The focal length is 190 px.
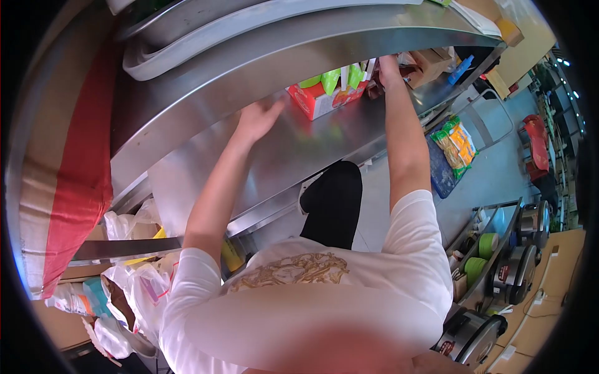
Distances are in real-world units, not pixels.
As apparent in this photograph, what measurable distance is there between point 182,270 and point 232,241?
1.172 m

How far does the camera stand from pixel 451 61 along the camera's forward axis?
58.3 centimetres

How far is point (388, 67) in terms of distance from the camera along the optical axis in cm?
37.8

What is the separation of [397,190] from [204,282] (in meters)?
0.374

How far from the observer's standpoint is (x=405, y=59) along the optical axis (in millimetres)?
492

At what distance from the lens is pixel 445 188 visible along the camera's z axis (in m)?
1.477

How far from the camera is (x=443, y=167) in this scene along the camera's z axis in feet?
4.869

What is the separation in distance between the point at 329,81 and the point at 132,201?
1.149m

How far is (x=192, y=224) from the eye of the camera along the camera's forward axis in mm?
339

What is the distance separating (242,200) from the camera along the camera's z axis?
603 mm

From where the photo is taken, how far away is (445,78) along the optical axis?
0.694 m

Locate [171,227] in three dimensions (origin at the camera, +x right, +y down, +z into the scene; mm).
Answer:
(-404, 146, 499)

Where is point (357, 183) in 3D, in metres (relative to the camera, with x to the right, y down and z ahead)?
(0.172, 0.005, 0.544)

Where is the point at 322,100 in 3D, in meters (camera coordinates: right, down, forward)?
(0.064, -0.221, 0.488)

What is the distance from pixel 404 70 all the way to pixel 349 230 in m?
0.582

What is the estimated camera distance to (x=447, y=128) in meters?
1.517
